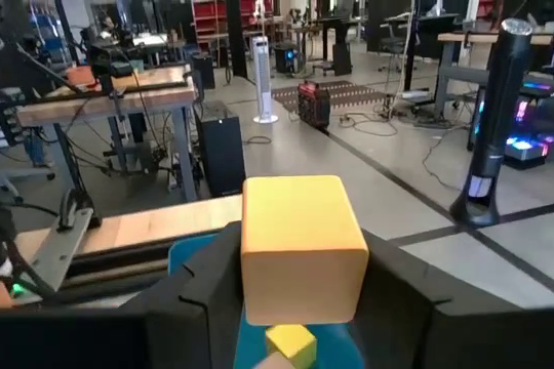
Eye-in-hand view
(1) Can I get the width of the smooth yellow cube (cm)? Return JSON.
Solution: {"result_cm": 3.1}
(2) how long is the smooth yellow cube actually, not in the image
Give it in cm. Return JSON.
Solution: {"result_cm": 4.4}
